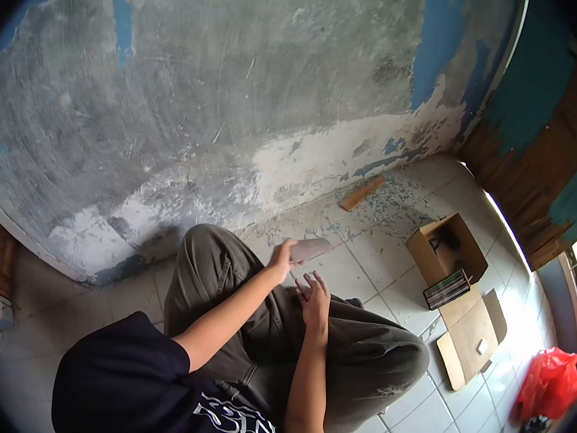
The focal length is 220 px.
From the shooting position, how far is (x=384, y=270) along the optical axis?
659mm

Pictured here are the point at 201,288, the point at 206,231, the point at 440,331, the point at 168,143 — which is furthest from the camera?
the point at 440,331

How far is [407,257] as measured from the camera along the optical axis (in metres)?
0.693

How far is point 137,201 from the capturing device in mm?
419

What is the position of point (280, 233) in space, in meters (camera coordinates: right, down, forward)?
(-0.027, 0.055, 0.724)

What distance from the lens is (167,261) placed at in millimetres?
646

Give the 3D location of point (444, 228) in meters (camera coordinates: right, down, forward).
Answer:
(0.602, 0.046, 0.707)

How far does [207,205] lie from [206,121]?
0.805ft

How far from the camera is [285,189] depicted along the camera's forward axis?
0.675 meters

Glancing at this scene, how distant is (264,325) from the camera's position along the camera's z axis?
436mm

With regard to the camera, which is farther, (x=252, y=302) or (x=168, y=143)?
(x=252, y=302)

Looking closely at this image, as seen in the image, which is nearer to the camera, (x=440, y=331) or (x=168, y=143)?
(x=168, y=143)

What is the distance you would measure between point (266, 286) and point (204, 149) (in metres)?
0.309

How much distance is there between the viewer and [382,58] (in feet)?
1.344

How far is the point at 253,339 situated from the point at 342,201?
0.573 meters

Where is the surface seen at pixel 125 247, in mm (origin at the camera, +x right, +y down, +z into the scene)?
(-457, 85, 498)

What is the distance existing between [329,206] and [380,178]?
0.296 m

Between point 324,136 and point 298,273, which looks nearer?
point 324,136

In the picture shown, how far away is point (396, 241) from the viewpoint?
0.721 m

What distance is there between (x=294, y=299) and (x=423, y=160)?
40.36 inches

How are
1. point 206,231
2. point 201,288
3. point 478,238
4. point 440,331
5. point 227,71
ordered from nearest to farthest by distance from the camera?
point 227,71
point 201,288
point 206,231
point 440,331
point 478,238

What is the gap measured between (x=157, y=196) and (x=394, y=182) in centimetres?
89.4

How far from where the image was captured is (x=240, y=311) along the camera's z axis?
0.396 metres
